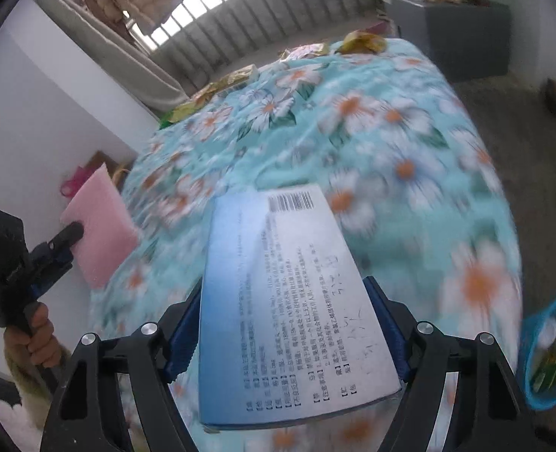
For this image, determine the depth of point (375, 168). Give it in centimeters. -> approximately 17.1 cm
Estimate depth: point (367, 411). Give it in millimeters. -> approximately 105 mm
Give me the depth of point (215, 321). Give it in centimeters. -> approximately 8.8 cm
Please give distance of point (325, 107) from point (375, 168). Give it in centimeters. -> approximately 9.9 cm
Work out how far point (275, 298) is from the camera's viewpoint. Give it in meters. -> approximately 0.092 m
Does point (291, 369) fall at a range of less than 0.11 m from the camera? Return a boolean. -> true
